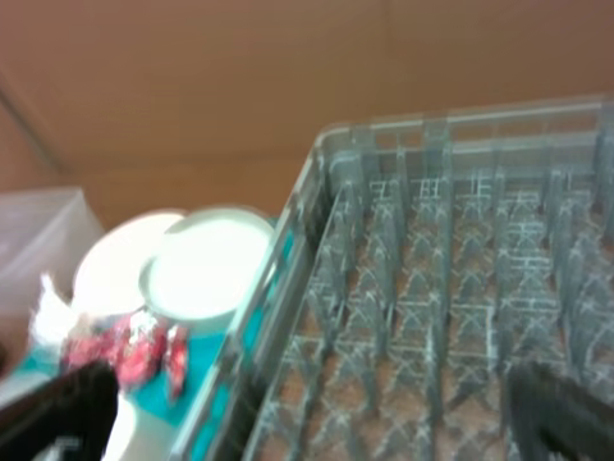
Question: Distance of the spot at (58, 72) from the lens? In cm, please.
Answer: ~81 cm

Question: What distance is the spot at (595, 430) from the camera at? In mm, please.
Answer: ~66 mm

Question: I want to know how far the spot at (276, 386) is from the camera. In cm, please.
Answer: ~40 cm

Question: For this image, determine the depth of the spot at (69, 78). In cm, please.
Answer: ~81 cm

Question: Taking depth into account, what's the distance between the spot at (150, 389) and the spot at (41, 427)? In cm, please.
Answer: ~42 cm

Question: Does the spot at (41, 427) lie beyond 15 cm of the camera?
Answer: no

